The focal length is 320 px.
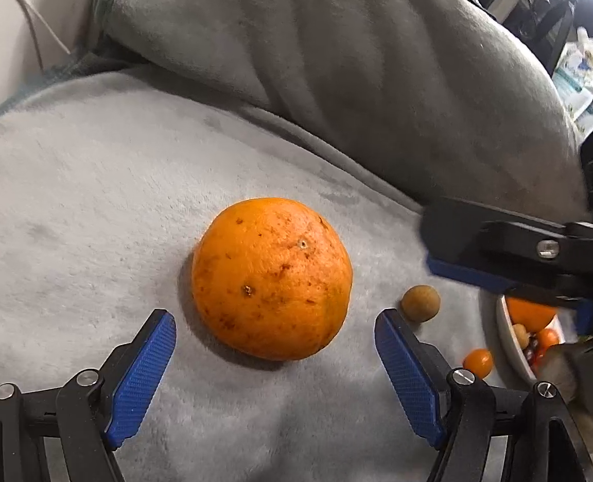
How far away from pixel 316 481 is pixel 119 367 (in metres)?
0.104

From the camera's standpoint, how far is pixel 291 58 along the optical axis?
21.7 cm

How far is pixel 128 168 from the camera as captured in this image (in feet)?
0.532

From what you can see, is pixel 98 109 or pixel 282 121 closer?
pixel 98 109

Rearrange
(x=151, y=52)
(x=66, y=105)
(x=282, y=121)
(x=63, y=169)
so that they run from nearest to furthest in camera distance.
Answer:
(x=63, y=169)
(x=66, y=105)
(x=151, y=52)
(x=282, y=121)

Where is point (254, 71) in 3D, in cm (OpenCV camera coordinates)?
(-3.2, -13.4, 22.4)

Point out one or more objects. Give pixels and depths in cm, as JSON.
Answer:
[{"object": "white bowl", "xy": [507, 340], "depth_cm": 23.2}, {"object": "small brown round fruit", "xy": [420, 303], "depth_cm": 19.7}, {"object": "small orange kumquat-like fruit", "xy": [477, 360], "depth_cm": 20.3}, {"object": "grey plush cushion", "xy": [49, 247], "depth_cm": 11.4}]

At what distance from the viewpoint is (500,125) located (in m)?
0.225

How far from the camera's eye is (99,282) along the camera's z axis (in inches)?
4.75

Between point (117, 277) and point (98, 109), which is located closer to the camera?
point (117, 277)

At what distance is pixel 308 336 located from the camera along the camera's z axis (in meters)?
0.119

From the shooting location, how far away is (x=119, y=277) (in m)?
0.127

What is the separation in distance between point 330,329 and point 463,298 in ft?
0.637

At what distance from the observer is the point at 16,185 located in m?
0.116

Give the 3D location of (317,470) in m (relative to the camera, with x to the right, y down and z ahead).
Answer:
(0.012, 0.107, 0.120)

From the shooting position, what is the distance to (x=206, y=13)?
0.597 ft

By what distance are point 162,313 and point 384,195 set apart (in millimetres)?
237

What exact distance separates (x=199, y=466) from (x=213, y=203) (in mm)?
140
